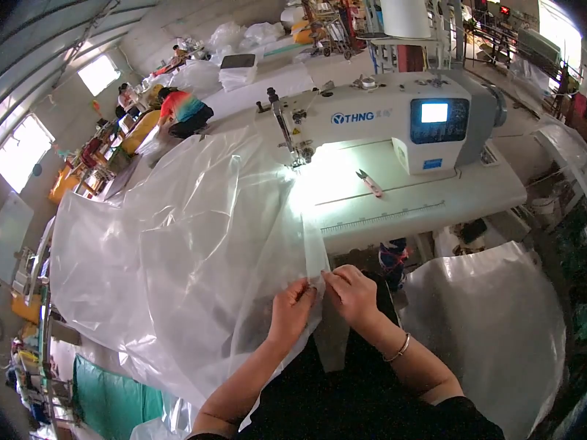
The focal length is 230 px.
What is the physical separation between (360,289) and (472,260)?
0.61 meters

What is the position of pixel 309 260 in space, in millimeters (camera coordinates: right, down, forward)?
(30, 75, 411)

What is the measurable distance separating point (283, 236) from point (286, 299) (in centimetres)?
16.5

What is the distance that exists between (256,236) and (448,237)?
0.88 m

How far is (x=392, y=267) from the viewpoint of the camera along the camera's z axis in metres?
0.59

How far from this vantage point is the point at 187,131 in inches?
86.77

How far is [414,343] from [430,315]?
43.5cm

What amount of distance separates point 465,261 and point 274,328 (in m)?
0.70

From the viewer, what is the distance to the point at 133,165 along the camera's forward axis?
76.01 inches

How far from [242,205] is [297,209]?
0.435 feet

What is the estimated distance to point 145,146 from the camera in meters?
2.12

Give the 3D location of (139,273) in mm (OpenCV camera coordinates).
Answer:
(-362, 123, 427)

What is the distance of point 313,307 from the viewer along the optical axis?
364mm

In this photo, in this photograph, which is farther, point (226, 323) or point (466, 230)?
point (466, 230)

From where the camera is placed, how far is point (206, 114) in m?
2.17

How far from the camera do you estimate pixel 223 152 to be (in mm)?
674

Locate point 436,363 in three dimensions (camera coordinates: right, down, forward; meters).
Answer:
(0.252, 0.249, 0.273)

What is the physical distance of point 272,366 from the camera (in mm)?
299

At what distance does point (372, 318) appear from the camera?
1.066ft
